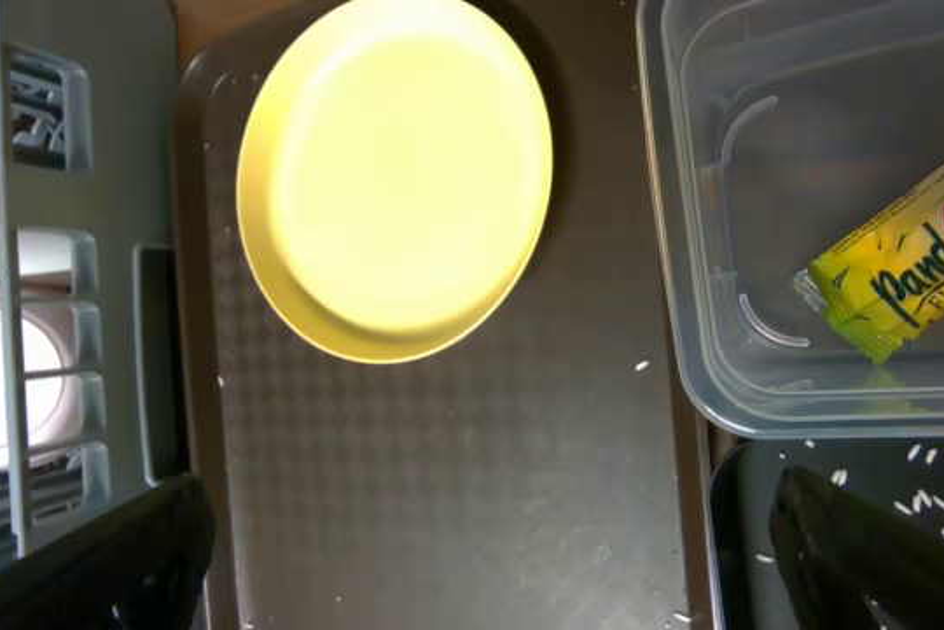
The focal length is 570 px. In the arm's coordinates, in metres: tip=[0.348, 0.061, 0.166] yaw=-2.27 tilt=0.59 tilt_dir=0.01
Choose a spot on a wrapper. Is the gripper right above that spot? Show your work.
Wrapper: pixel (932, 237)
Going straight down, the gripper lands at: (638, 394)
Offset right in the picture ~ 0.102 m
Offset up in the picture ~ 0.062 m
Picture right, in the arm's axes = (cos(yaw), sin(yaw)) = (cos(-2.27), sin(-2.27)) = (-0.644, -0.765)
Picture up, in the arm's axes = (-sin(yaw), cos(yaw)) = (0.765, -0.644)
Move = offset right * picture right + offset up * picture up = 0.102 * (-0.644, -0.765) + 0.062 * (0.765, -0.644) = (-0.018, -0.118) m
New position = tip + move = (0.348, 0.061) + (-0.018, -0.118) = (0.330, -0.057) m
Distance to move = sqrt((-0.018)**2 + (-0.118)**2) = 0.119 m
Lined up (within 0.02 m)? 0.119 >= 0.02, so no
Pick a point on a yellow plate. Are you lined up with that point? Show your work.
Yellow plate: pixel (394, 175)
Going straight down, the gripper lands at: (638, 394)
Offset right in the picture ~ -0.125 m
Offset up in the picture ~ 0.109 m
Picture right, in the arm's axes = (cos(yaw), sin(yaw)) = (cos(-2.27), sin(-2.27)) = (-0.644, -0.765)
Picture up, in the arm's axes = (-sin(yaw), cos(yaw)) = (0.765, -0.644)
Move = offset right * picture right + offset up * picture up = -0.125 * (-0.644, -0.765) + 0.109 * (0.765, -0.644) = (0.164, 0.025) m
New position = tip + move = (0.348, 0.061) + (0.164, 0.025) = (0.512, 0.086) m
Distance to move = sqrt(0.164**2 + 0.025**2) = 0.166 m
Lined up (within 0.02 m)? 0.166 >= 0.02, so no
